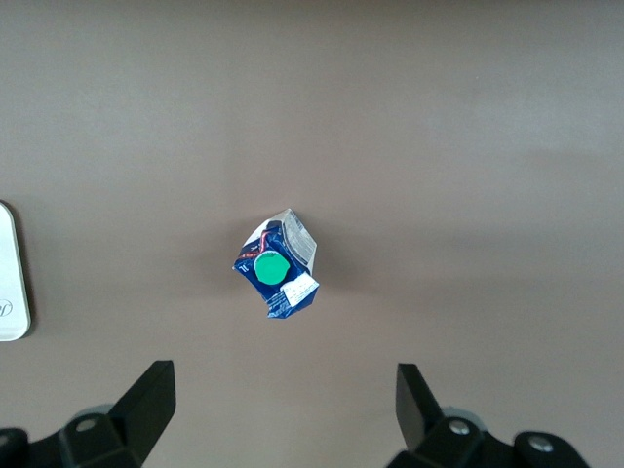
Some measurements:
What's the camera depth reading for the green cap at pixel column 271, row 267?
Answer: Somewhere near 37.7cm.
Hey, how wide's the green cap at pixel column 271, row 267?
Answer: About 3.3cm across.
